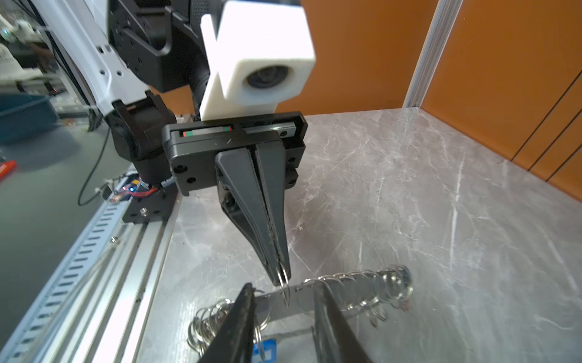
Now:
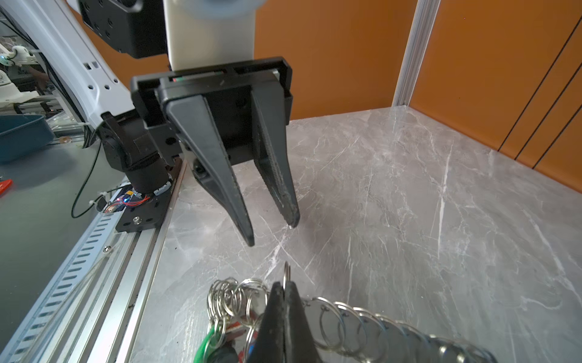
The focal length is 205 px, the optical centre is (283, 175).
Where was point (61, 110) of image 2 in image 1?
[64, 90]
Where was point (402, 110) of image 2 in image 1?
[414, 112]
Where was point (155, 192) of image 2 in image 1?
[162, 184]
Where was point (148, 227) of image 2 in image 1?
[155, 219]
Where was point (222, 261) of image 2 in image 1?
[231, 259]
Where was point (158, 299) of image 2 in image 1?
[166, 296]
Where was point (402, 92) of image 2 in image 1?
[414, 93]
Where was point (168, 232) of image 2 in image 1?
[176, 225]
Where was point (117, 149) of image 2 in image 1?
[126, 138]
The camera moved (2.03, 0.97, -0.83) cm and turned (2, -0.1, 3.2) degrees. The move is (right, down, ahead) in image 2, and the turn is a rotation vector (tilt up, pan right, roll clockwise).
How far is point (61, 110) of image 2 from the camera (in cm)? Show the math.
Match in image 1: (64, 90)
Lens distortion: small
With the camera's turn undone = (64, 90) rotated by (-2, 0.1, -3.2) degrees = (63, 111)
Shift in x = 63 − 61 = 2 px, too small to triangulate
Depth ≈ 86.5 cm
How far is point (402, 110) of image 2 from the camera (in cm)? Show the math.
Match in image 1: (414, 112)
Lens distortion: small
With the camera's turn undone = (414, 112) rotated by (-2, 0.1, -3.2) degrees = (410, 113)
Shift in x = 410 − 402 = 8 px, too small to triangulate
Depth ≈ 67.7 cm
